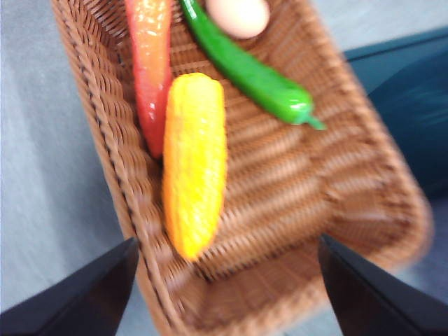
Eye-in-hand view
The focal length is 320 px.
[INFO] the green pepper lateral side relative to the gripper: Right.
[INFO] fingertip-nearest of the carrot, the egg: The carrot.
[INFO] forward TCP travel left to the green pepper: 18.3 centimeters.
